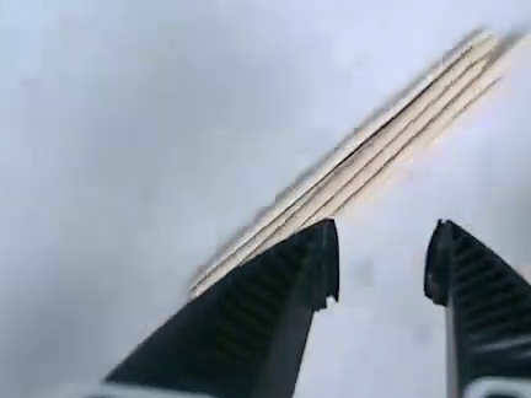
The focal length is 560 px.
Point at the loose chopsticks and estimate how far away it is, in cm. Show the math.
Location: (366, 149)
Edges: (342, 141), (374, 180)
Apparent span = sqrt((374 - 342)^2 + (180 - 141)^2) = 50 px
True span: about 2.4 cm
Depth = focal length * true span / apparent span = 560 * 2.4 / 50 = 26.9 cm
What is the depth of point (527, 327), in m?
0.094
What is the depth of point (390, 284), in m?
0.254
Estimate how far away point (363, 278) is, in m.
0.255
